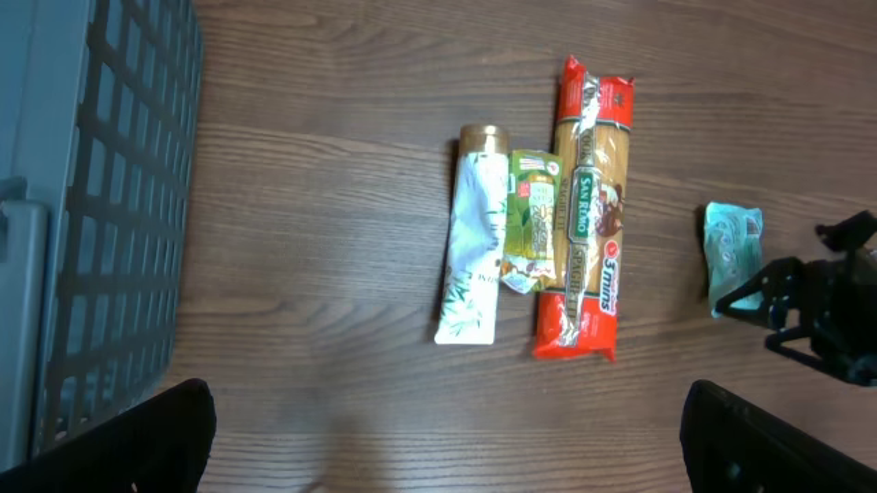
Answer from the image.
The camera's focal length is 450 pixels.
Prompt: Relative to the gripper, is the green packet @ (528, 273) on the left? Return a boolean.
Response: false

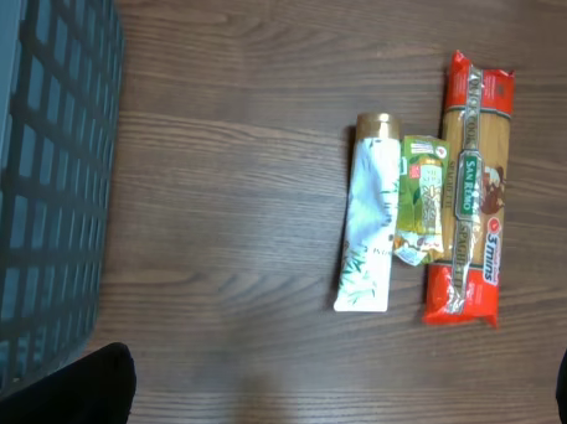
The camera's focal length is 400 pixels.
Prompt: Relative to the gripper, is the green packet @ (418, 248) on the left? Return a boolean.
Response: false

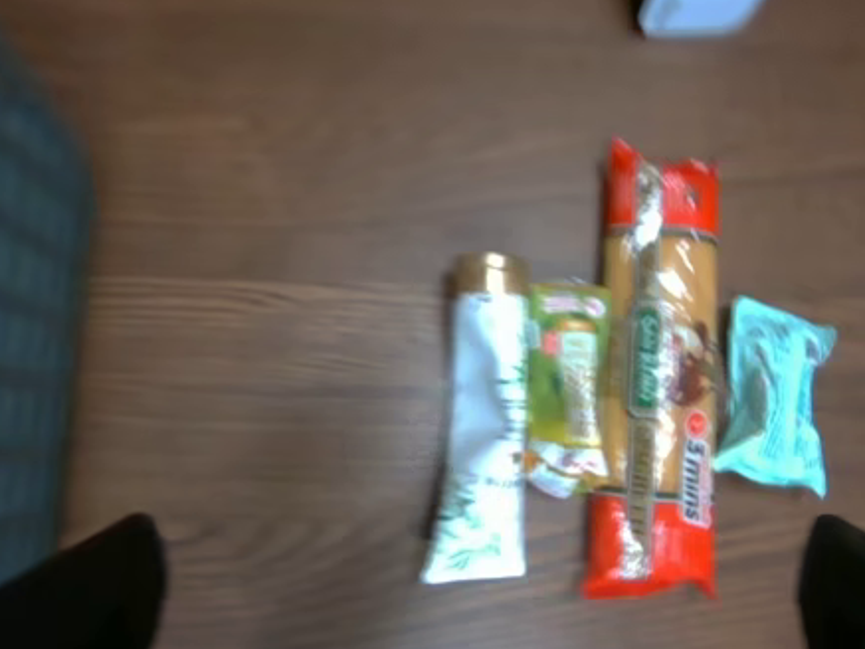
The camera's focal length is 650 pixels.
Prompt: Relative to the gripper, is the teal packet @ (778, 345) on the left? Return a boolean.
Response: false

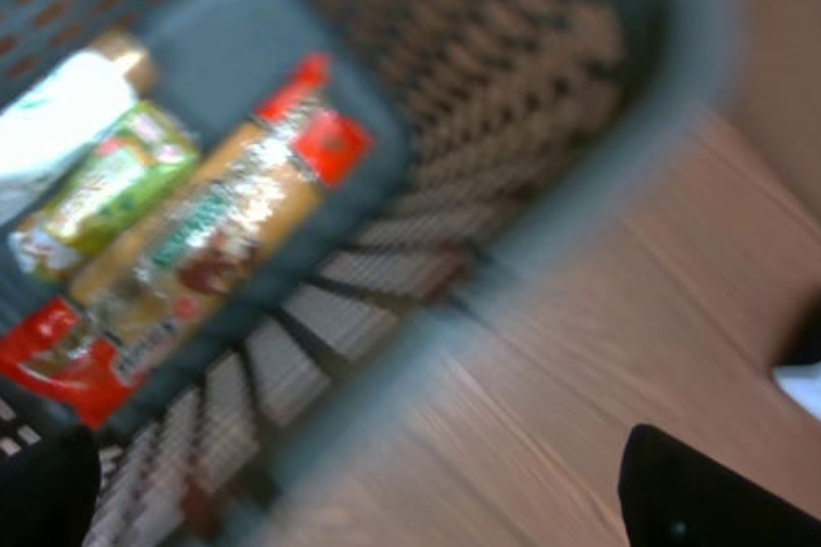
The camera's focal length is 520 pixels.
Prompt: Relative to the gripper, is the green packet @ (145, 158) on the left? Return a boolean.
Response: true

